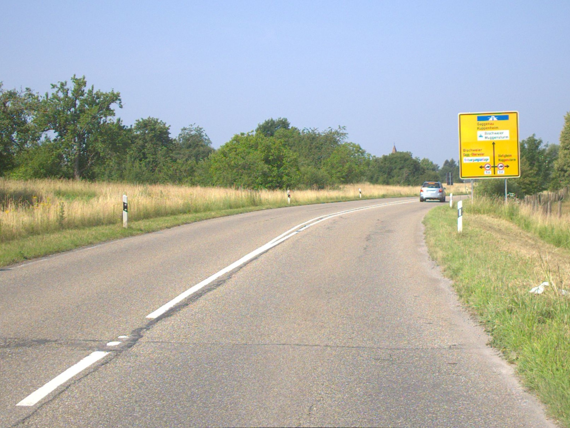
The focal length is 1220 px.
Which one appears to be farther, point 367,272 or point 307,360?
point 367,272

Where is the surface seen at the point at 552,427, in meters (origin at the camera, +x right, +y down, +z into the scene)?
(1.78, 1.41, 8.12)

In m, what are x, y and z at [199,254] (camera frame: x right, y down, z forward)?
(-1.80, 0.85, 25.76)

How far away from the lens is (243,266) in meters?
22.7

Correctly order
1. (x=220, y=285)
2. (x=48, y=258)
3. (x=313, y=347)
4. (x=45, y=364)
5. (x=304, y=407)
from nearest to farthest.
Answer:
(x=304, y=407)
(x=45, y=364)
(x=313, y=347)
(x=220, y=285)
(x=48, y=258)

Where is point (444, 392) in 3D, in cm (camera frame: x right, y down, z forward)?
(123, 137, 943)

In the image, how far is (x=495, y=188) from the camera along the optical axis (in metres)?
66.5

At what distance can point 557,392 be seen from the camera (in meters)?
8.91

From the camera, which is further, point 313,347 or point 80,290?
point 80,290

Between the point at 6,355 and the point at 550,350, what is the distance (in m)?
4.76

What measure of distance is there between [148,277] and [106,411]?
11.4 m

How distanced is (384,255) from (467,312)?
11423mm

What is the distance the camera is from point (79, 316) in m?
14.2

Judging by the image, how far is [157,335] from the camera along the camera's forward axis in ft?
41.4

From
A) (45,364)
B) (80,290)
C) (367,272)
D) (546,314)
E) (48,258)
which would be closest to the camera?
(45,364)

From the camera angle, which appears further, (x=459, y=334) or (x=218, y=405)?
(x=459, y=334)

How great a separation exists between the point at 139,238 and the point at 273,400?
23.0m

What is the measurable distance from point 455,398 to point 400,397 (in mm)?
405

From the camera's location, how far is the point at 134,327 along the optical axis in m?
13.2

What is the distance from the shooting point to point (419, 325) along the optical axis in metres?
14.1

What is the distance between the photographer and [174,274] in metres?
20.7

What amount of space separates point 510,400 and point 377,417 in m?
1.22

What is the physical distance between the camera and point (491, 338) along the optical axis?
12880 millimetres
